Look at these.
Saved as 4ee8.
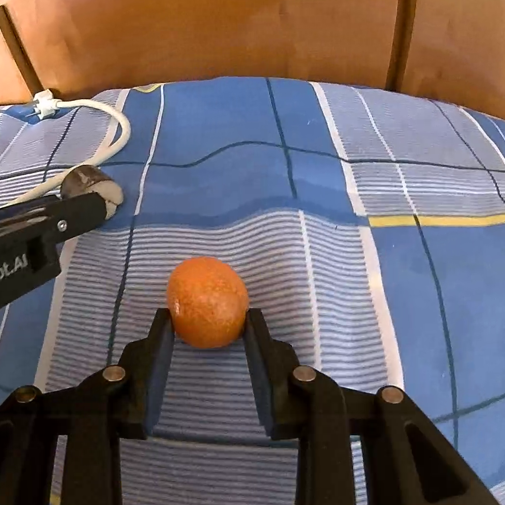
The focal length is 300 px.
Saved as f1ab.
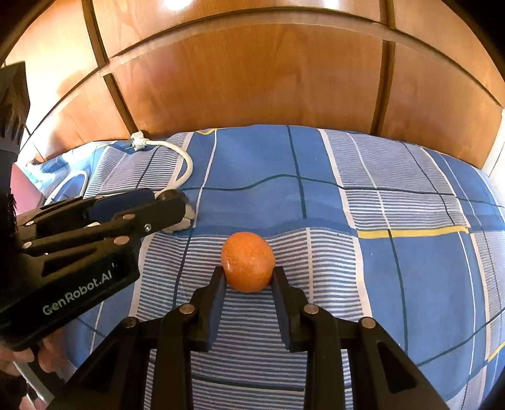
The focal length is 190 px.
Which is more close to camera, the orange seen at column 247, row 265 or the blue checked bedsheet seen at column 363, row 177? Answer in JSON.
{"answer": "orange"}
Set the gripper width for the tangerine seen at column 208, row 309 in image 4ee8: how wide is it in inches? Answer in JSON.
{"answer_in": 1.3}
